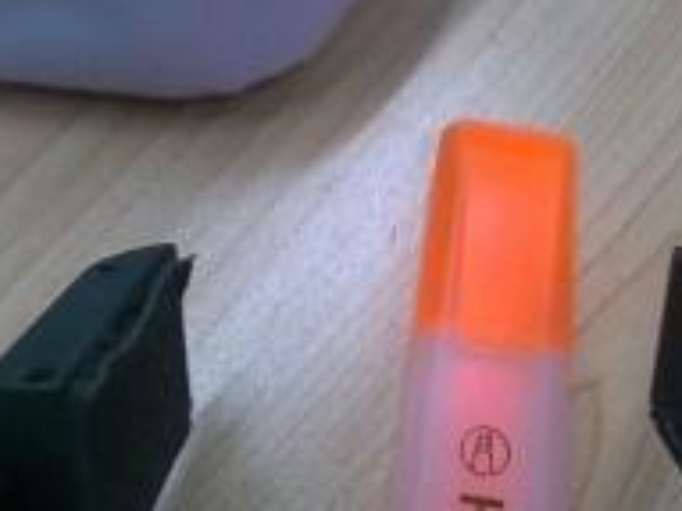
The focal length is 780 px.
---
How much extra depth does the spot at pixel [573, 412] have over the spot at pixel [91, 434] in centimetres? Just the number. 4.9
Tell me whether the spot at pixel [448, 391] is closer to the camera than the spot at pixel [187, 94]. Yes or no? yes
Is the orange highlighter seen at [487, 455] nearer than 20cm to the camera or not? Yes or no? yes
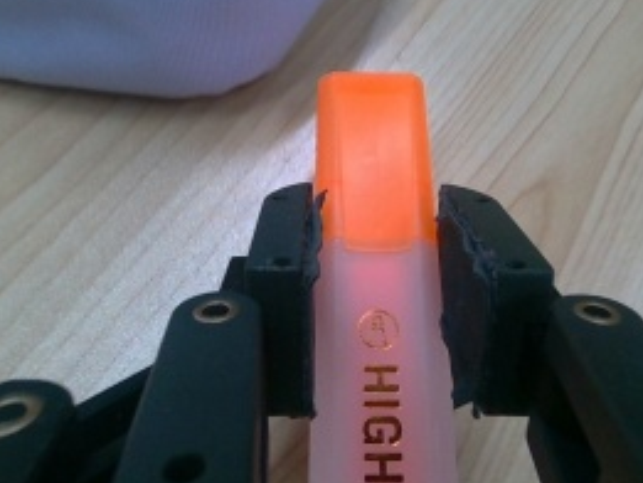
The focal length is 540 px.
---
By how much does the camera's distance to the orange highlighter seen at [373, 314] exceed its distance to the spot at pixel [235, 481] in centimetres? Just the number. 3.7
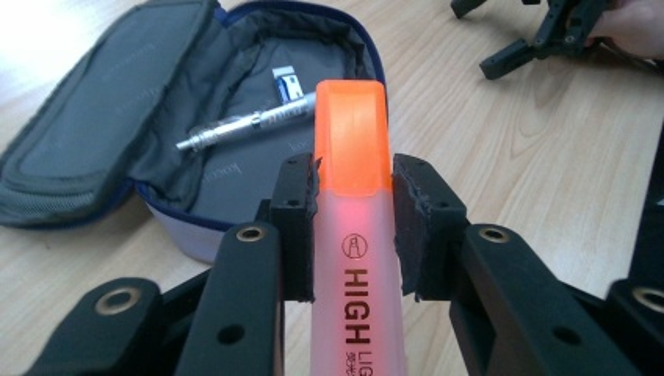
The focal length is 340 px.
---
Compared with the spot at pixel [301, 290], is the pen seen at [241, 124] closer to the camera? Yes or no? no
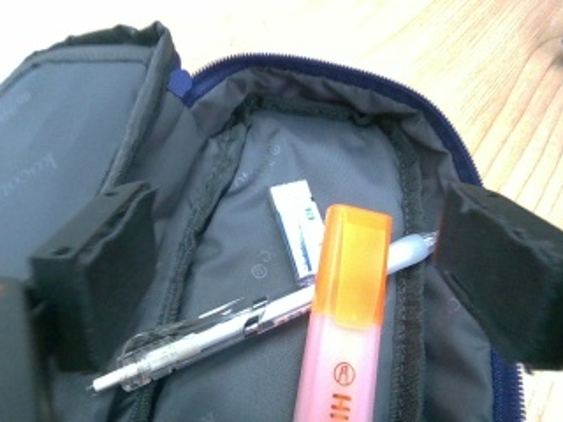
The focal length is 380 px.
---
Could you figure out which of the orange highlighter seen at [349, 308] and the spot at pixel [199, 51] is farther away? spot at pixel [199, 51]
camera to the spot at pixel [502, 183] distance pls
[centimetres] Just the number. 20.4
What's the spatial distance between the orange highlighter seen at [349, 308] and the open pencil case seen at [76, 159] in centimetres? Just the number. 11.5
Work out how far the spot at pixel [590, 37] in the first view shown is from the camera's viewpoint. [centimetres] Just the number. 15.9
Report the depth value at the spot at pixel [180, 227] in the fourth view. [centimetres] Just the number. 16.5
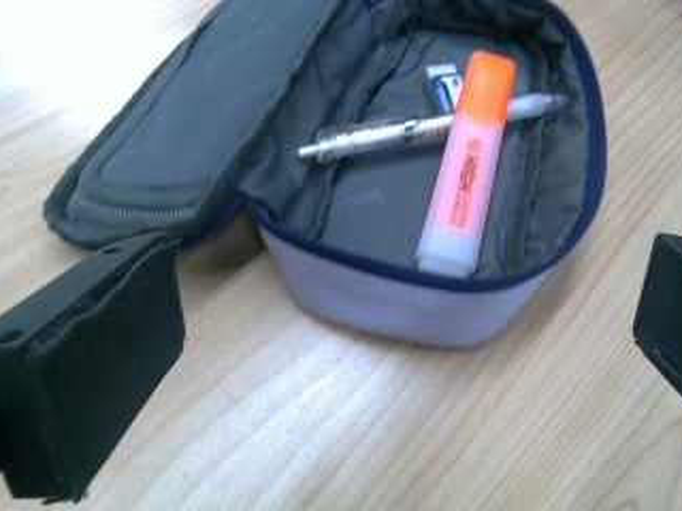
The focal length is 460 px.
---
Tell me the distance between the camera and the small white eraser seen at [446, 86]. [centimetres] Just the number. 25.1
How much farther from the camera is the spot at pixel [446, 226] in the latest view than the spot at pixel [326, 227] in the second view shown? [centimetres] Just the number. 10.1
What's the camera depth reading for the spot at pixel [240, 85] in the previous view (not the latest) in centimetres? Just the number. 18.2
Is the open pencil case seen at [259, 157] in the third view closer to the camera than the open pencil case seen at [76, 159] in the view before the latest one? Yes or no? no
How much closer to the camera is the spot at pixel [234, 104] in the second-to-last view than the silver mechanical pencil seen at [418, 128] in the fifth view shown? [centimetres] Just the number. 3.9
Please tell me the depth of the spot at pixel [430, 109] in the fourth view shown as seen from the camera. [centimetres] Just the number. 16.4
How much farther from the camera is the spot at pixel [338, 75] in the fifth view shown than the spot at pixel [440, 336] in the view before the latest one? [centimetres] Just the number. 11.1
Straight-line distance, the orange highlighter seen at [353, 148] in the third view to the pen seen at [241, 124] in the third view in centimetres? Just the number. 16.1
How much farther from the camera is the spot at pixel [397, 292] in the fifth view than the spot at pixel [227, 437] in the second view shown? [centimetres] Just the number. 11.4
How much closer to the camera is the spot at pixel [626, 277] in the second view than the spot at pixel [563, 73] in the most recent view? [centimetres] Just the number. 11.1
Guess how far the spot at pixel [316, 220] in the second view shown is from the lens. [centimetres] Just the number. 9.3
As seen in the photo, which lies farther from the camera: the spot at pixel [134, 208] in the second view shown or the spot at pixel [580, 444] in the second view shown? spot at pixel [134, 208] in the second view shown
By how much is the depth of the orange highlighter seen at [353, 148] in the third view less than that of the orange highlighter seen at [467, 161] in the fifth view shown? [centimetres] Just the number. 10.8
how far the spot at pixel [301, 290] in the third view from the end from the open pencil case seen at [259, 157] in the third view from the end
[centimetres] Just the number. 17.2
